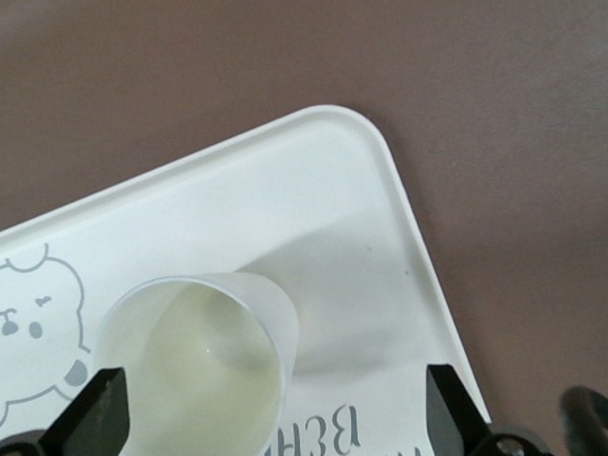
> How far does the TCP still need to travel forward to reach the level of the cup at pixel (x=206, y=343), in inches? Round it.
4
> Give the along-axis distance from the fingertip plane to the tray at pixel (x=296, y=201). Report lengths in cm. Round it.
10
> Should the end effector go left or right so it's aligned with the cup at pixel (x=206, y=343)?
left
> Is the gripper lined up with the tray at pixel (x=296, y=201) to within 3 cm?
no
